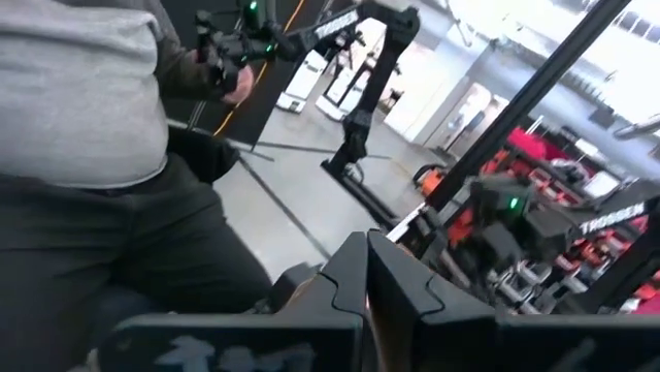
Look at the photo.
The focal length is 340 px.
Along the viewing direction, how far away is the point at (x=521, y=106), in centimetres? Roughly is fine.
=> 62 centimetres
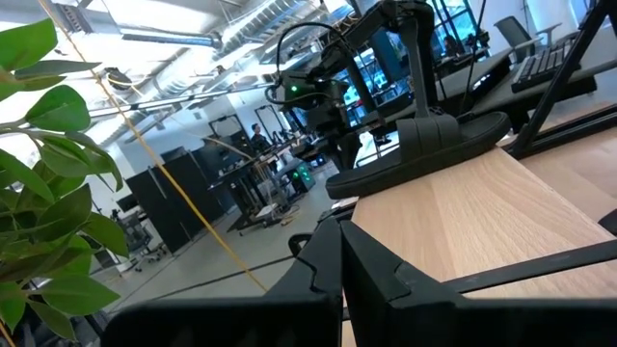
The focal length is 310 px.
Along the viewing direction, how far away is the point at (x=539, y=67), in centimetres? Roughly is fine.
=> 95 centimetres
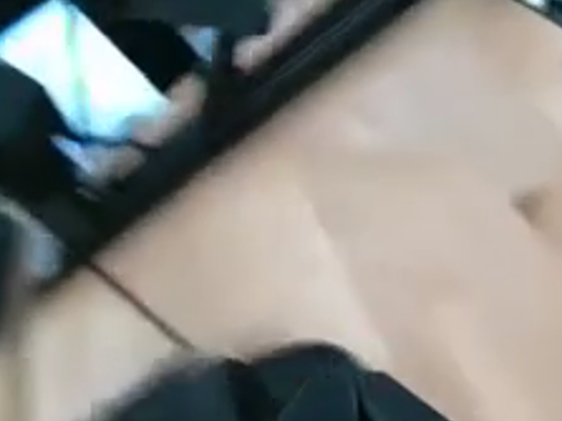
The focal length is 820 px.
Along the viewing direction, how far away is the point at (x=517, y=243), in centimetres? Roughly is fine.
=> 40 centimetres
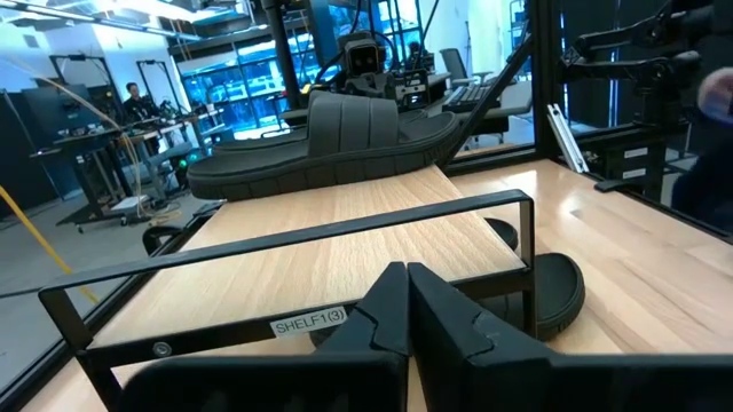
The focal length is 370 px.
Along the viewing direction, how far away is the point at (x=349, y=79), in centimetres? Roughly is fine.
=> 56 centimetres
